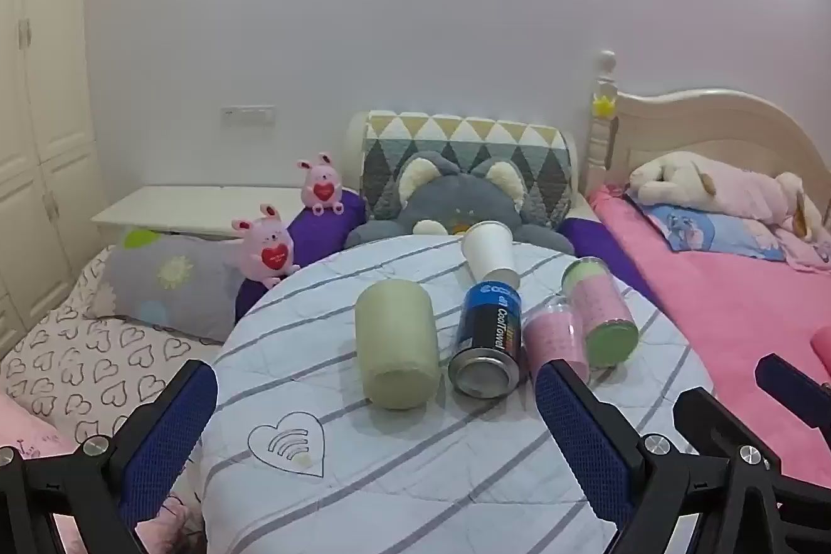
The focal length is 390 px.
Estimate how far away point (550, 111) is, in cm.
115.0
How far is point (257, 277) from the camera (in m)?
0.72
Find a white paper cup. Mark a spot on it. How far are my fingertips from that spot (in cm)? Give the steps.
Where the fingertips would meet: pixel (373, 352), depth ≈ 13.1 cm
White paper cup: pixel (488, 248), depth ≈ 46.6 cm
Ahead = object depth − fingertip depth = 46.6 − 13.1 = 33.5 cm
Right of the fingertips ≈ 14.2 cm
Down from the fingertips ≈ -3.9 cm
Straight-line distance = √(ahead² + right² + down²) = √(33.5² + 14.2² + (-3.9)²) = 36.6 cm
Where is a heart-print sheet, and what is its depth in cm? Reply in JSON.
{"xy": [80, 372], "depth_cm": 81.7}
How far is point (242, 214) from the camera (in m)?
1.30
